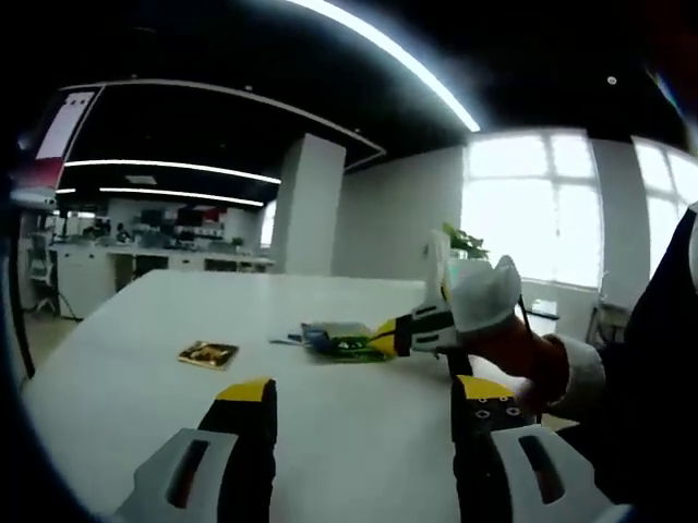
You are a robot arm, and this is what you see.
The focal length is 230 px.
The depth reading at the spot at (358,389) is 21.5 centimeters.
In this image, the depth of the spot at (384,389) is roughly 22.0 centimeters.
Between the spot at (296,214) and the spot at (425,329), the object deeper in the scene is the spot at (296,214).
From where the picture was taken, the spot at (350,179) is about 407.7 centimeters away.
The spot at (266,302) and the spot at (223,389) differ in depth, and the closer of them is the spot at (223,389).
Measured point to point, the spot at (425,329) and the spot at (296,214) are 284.4 centimeters apart.
